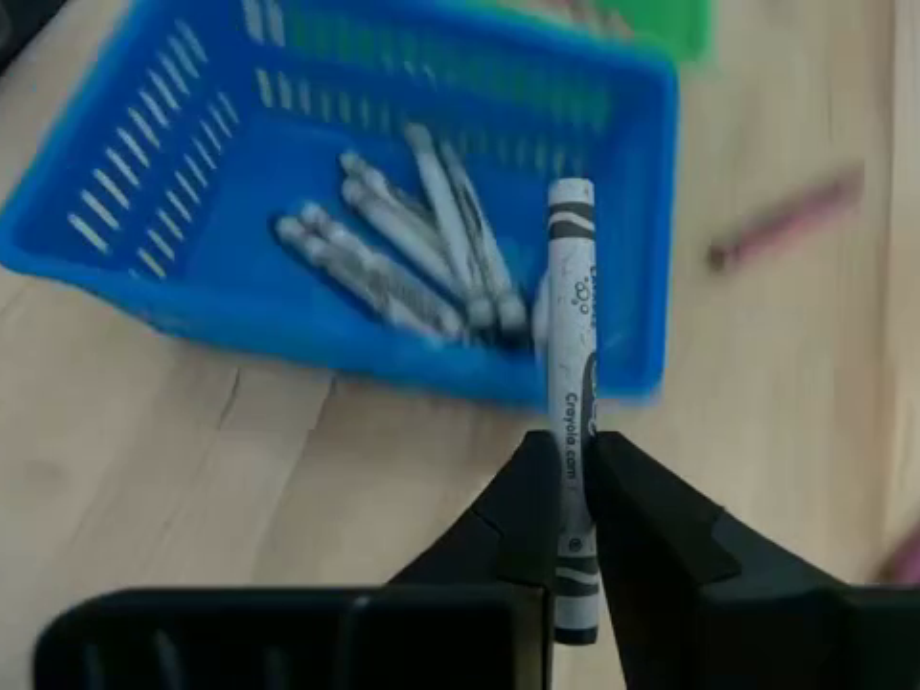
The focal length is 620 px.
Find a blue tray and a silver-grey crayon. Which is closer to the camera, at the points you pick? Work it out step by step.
Blue tray: at (240, 87), depth ≈ 20.5 cm
Silver-grey crayon: at (572, 192), depth ≈ 11.3 cm
Depths: 11.3 < 20.5
Answer: silver-grey crayon
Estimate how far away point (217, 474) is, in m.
0.172
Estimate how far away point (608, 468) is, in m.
0.091
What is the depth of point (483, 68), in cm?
19.6
